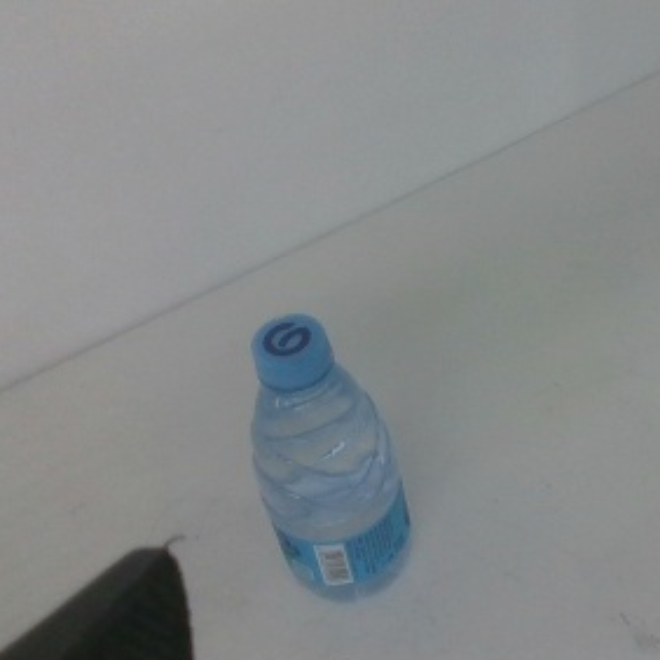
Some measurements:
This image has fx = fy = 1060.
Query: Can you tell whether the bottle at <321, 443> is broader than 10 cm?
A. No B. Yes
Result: A
